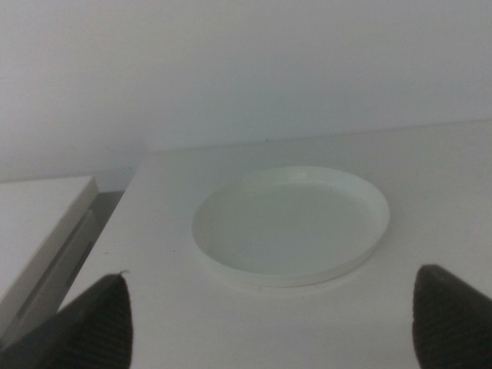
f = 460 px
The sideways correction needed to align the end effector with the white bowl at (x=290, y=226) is 2.9 cm right.
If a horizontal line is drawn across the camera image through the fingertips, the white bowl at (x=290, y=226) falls above it.
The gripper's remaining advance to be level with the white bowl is 30.3 cm.
